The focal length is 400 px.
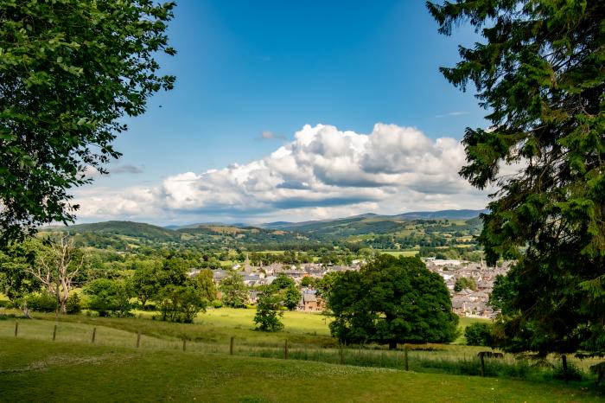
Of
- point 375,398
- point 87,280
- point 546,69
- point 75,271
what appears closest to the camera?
point 546,69

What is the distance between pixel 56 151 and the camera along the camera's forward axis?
9.60 meters

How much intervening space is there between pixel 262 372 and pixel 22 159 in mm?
14093

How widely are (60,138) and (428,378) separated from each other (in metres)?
15.8

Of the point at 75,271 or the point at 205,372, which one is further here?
the point at 75,271

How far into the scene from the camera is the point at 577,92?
11258 mm

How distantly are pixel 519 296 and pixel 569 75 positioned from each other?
7427 millimetres

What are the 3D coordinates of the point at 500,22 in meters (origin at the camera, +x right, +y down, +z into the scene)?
(7.06, -6.35, 14.20)

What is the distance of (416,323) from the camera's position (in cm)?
3869

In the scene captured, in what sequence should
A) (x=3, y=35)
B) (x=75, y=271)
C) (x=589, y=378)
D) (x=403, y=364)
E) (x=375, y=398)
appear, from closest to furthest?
(x=3, y=35), (x=375, y=398), (x=589, y=378), (x=403, y=364), (x=75, y=271)

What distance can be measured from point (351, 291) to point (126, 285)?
149 feet

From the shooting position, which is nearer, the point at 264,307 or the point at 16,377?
the point at 16,377

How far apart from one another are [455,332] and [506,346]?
97.9 feet

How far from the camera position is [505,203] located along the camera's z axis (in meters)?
12.9

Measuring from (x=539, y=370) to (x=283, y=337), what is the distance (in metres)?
35.5

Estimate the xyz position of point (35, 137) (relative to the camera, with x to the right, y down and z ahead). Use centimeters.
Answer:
(-640, -152, 955)

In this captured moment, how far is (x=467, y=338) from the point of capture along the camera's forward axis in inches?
2227

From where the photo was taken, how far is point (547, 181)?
12797mm

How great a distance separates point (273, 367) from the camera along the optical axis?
18.7 metres

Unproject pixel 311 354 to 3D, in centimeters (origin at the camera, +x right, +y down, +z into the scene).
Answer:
(59, 998, 2611)

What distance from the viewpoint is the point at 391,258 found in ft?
147

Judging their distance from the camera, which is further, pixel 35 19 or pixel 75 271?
pixel 75 271

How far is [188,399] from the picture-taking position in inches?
520
